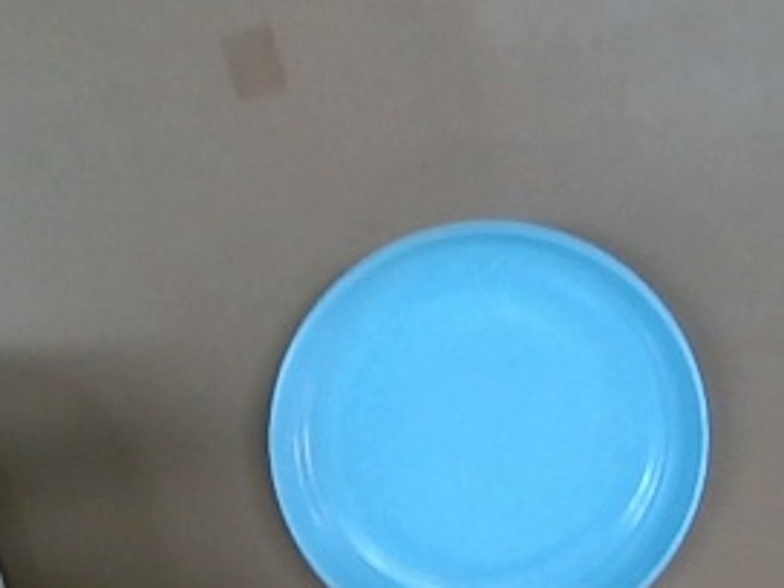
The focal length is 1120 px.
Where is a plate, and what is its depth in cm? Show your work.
Location: (491, 396)
Endpoints: (272, 438), (707, 438)
Span in pixels = 707 − 272 = 435 px
Physical span ≈ 19.9 cm
Distance = focal length × physical span / span in pixels = 1120 × 19.9 / 435 = 51.2 cm
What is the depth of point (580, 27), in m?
0.501
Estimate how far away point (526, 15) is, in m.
0.500
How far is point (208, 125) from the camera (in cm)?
50.7
